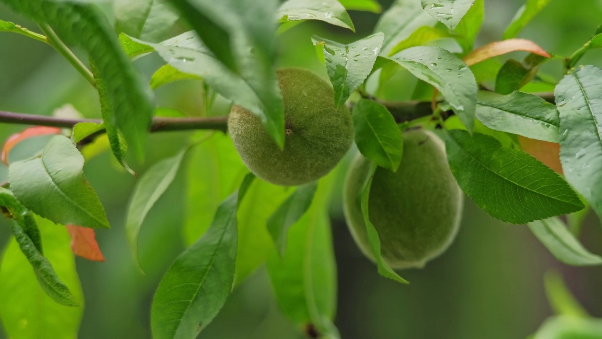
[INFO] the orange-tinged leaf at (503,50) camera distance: 10.4 inches
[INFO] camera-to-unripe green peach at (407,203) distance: 11.2 inches
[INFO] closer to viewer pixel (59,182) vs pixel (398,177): pixel (59,182)
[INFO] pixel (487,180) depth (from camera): 9.6 inches
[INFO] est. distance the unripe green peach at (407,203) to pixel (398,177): 0.4 inches
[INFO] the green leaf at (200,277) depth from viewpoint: 10.2 inches
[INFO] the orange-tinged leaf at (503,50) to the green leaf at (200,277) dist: 4.9 inches
